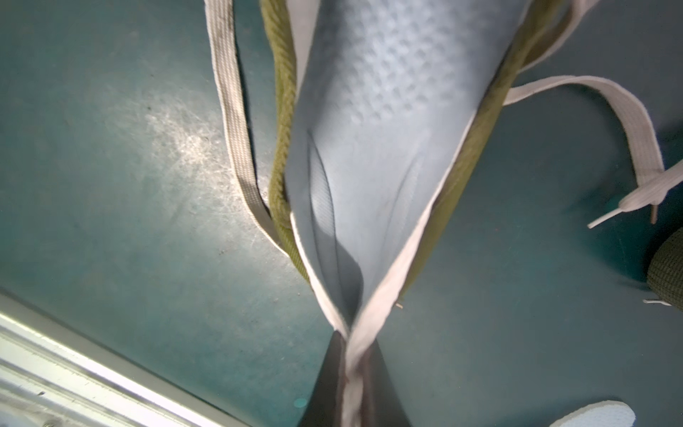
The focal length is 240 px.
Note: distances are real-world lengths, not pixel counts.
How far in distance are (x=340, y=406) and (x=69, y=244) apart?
0.654ft

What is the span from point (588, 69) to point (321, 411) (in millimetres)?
205

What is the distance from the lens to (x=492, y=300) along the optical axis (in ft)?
0.616

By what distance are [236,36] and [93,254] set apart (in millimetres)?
159

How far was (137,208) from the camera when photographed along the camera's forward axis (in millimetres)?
148

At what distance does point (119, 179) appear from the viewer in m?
0.142

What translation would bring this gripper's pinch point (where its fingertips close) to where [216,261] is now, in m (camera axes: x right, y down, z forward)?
(-0.088, -0.018, 0.068)

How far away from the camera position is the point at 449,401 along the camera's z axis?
226 millimetres

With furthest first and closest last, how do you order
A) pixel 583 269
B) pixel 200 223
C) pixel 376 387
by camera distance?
pixel 583 269 → pixel 200 223 → pixel 376 387

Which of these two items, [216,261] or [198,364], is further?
[198,364]

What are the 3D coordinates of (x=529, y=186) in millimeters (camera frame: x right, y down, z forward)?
(122, -15, 158)

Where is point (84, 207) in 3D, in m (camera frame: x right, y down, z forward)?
(-0.160, -0.002, 0.147)

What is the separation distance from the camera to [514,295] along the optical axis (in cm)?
18.7

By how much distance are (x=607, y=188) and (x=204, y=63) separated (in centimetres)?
26.1

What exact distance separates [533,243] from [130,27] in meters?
0.270

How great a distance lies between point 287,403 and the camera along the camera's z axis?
0.703 feet

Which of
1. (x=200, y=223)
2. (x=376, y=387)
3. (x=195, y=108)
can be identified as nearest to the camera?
(x=376, y=387)

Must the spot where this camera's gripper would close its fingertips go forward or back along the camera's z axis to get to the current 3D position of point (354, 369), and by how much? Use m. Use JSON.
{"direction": "back", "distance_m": 0.017}

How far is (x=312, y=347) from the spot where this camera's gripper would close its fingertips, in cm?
11.5

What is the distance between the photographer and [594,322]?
0.204 m

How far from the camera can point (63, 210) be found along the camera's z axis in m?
0.147

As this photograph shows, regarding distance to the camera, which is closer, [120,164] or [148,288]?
[120,164]

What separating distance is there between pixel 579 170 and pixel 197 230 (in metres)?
0.252

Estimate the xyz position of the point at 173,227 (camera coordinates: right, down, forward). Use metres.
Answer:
(-0.110, 0.010, 0.154)

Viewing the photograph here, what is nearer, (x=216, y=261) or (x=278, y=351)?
(x=216, y=261)

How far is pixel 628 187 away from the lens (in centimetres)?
16.2

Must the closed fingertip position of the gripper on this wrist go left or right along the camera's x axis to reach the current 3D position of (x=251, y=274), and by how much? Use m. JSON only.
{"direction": "left", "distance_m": 0.066}
